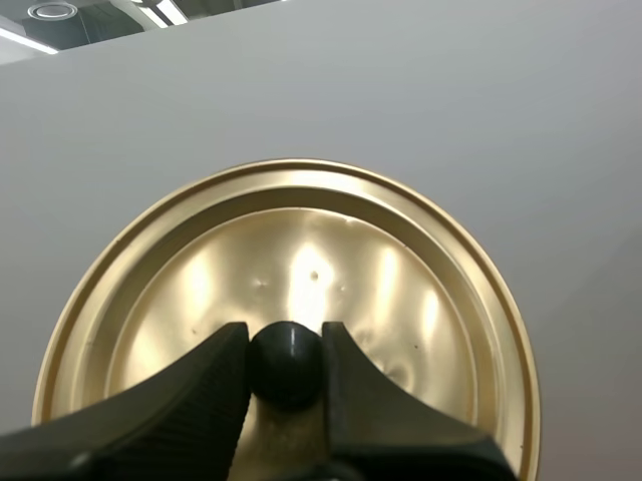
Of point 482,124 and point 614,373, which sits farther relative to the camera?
point 614,373

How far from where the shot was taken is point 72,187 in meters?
0.46

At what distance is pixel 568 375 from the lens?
1.835 feet

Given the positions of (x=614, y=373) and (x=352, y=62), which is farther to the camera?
(x=614, y=373)

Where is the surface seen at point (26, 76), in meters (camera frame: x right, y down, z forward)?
(-0.331, -0.179, 0.424)

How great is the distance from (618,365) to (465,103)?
444mm

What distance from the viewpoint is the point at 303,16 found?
422 mm

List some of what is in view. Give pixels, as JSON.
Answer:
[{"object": "lid", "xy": [331, 251]}]

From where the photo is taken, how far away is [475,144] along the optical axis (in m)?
0.46

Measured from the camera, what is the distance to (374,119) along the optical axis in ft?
1.47

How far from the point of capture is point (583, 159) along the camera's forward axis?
1.541ft

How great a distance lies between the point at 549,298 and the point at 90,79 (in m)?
0.62

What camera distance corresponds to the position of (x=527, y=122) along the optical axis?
1.489ft

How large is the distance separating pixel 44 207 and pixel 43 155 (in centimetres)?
6.2

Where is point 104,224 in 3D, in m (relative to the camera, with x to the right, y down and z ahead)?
(-0.270, -0.018, 0.468)

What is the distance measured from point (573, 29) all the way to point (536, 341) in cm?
39.2

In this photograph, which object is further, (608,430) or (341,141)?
(608,430)

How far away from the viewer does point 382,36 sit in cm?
42.8
